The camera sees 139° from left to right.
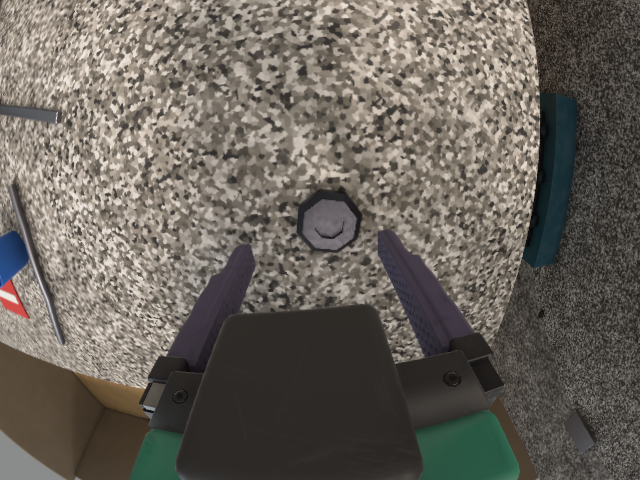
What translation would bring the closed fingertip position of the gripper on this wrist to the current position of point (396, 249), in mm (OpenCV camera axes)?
(44, -1, -32)

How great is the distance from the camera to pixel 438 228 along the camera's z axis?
203mm

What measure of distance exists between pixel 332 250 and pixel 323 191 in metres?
0.04

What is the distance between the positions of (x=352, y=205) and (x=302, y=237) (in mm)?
43

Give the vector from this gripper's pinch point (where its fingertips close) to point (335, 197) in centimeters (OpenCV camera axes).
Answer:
(1.4, -3.5, 1.1)

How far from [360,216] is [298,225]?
0.147ft

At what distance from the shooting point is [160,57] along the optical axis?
13.7cm

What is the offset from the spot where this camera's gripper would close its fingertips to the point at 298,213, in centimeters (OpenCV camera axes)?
(-1.2, -2.4, 1.7)

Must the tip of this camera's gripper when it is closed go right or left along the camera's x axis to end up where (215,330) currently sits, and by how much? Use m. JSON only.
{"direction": "left", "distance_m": 0.039}

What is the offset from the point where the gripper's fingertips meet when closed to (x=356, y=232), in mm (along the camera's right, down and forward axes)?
(30, -11, 22)

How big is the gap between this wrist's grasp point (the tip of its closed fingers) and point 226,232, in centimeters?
7.7

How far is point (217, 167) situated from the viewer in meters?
0.18

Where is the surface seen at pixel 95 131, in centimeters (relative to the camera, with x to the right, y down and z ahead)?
(-19.3, -9.3, 15.4)

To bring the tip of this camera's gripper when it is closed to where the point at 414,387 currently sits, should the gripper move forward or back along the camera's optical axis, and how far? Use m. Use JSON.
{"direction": "back", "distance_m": 0.117}

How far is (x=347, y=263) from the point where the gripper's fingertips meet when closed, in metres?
0.05

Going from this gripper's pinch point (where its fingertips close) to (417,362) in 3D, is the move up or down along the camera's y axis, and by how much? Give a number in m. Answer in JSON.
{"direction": "down", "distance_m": 0.025}

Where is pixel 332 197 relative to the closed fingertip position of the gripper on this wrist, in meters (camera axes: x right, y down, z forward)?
(0.012, -0.035, 0.010)

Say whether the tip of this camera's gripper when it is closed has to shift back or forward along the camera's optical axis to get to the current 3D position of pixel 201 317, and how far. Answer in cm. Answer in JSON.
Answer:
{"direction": "back", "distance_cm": 7.1}

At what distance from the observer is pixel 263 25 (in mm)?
135

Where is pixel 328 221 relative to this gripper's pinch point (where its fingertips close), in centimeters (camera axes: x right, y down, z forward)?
(0.9, -1.9, 2.0)
